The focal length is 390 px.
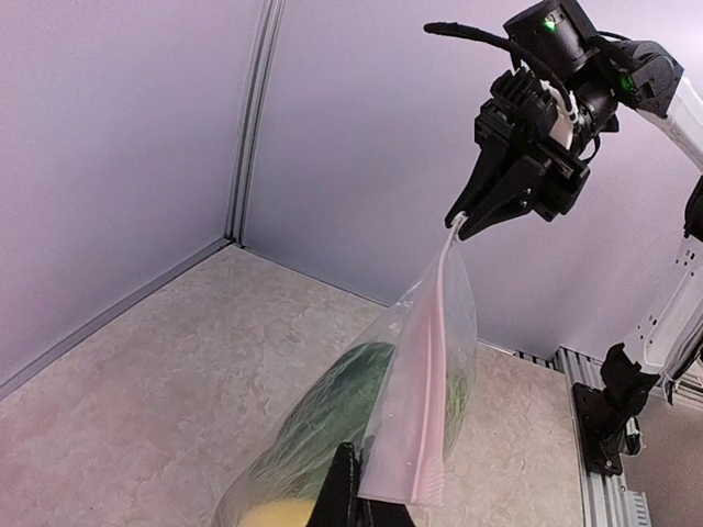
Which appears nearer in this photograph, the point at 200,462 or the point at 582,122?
the point at 582,122

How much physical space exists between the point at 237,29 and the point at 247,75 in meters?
0.104

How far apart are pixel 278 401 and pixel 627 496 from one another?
0.519m

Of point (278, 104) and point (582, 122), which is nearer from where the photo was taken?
point (582, 122)

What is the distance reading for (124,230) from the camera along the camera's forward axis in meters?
0.512

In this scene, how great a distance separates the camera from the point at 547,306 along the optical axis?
0.688m

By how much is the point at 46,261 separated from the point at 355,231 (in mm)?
539

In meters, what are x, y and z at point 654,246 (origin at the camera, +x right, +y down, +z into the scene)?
(0.568, -0.033, 0.577)

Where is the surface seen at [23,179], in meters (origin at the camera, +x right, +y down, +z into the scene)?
(-0.364, -0.094, 0.314)

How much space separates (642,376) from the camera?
42.1cm

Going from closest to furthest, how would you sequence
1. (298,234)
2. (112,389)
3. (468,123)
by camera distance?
(112,389)
(468,123)
(298,234)

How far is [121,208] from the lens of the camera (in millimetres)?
490

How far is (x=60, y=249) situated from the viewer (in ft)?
1.318

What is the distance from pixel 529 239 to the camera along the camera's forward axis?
0.652 m

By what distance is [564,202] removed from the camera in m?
0.271

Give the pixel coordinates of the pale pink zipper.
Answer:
(437,351)

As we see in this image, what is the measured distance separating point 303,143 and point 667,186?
69.3cm

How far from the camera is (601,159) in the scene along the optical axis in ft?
1.831
